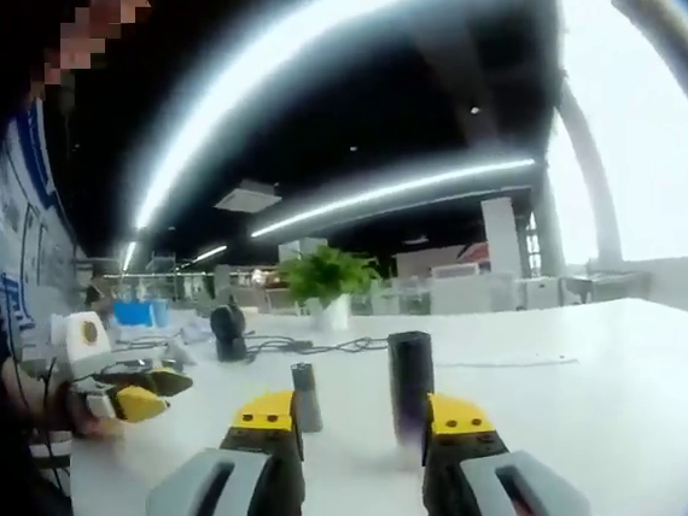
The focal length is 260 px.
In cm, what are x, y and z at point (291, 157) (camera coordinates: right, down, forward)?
(-75.1, -140.1, 332.7)

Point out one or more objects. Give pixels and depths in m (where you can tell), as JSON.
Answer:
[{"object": "white tabletop", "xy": [602, 386]}, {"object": "tall dark cylindrical cosmetic bottle", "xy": [409, 386], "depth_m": 0.165}, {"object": "small dark cap", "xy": [303, 397], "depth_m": 0.246}]

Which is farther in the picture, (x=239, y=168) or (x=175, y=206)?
(x=175, y=206)

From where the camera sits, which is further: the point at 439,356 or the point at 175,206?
the point at 175,206

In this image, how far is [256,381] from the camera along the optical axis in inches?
16.63

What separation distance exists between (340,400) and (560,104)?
11.009 feet

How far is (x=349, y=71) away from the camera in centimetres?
193.8

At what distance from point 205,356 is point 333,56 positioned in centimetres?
234.4

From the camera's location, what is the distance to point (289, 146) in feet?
10.104

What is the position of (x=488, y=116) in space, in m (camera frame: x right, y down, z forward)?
(1.670, -1.760, 2.383)

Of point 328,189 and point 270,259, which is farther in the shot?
point 270,259

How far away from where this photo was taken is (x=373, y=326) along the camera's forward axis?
982 mm

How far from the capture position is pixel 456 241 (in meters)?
5.040

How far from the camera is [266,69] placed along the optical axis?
1782 mm

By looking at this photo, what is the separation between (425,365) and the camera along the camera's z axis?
0.165 metres

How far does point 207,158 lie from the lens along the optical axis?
295.8 centimetres

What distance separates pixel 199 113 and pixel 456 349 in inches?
119.42

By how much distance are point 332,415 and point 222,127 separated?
122.87 inches
